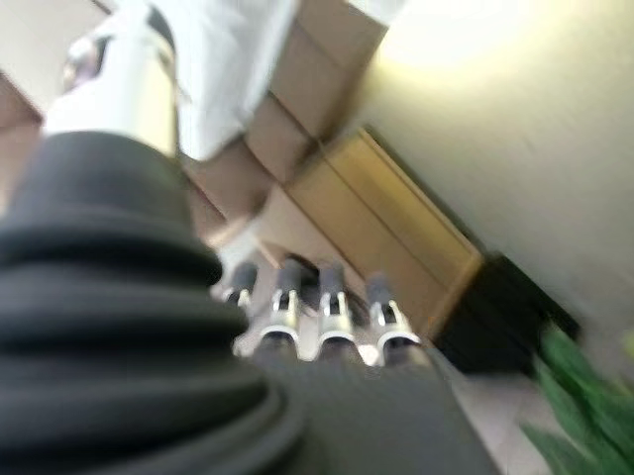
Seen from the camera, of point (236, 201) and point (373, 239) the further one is point (236, 201).
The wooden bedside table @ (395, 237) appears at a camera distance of 68 cm.
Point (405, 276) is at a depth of 65 cm.
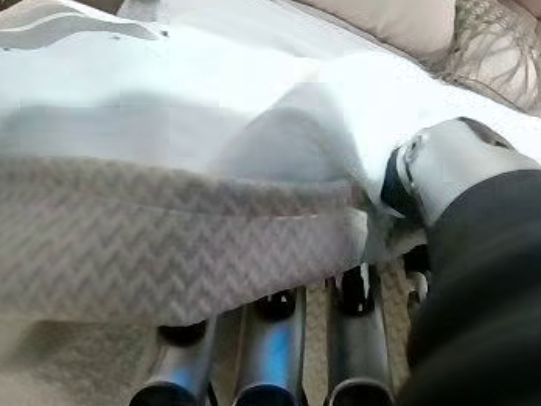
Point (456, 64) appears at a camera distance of 99 cm.
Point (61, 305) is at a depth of 9 cm.
